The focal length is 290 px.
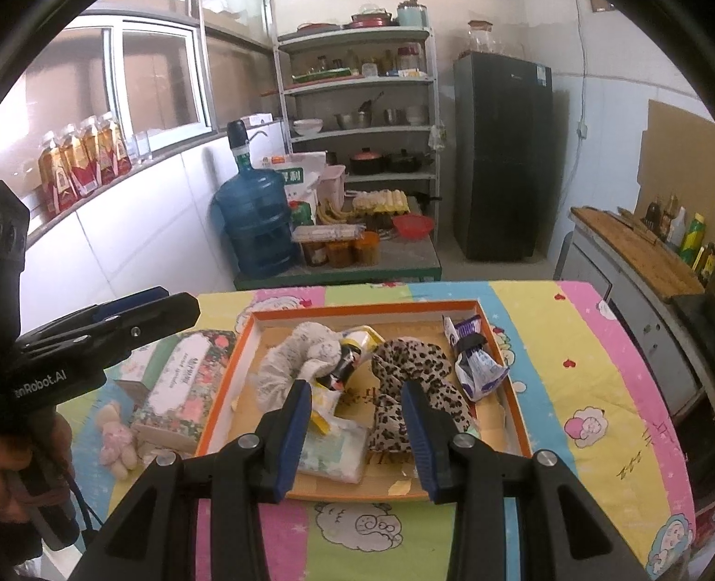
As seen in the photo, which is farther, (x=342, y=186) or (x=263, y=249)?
(x=342, y=186)

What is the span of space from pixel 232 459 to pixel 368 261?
0.987m

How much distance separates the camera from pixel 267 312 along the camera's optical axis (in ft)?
1.200

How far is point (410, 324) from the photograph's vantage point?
1.178 feet

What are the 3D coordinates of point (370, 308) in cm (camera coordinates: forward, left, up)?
(35.5, -1.6, -2.2)

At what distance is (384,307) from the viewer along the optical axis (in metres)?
0.354

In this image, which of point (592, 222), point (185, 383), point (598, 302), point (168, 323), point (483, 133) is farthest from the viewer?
point (483, 133)

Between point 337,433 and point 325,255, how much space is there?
88.1cm

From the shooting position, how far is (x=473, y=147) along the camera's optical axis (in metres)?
1.497

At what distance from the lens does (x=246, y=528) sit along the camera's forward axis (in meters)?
0.042

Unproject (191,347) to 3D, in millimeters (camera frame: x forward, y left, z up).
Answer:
(286, 193, -63)

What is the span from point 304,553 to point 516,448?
0.208 m

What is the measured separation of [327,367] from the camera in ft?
0.743

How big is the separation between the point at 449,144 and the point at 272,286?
168.9 centimetres

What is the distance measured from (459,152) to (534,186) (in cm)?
58.0

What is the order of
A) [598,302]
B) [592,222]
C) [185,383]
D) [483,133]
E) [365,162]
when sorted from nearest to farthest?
1. [185,383]
2. [598,302]
3. [592,222]
4. [483,133]
5. [365,162]

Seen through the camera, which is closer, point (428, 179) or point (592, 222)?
point (592, 222)

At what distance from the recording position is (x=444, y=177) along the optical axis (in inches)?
79.28

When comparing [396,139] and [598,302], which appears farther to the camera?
[396,139]

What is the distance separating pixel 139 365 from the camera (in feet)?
0.841

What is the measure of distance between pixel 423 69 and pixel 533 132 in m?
0.861

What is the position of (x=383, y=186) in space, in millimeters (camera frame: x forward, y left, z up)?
(1983, -184, 757)

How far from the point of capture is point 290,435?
83mm
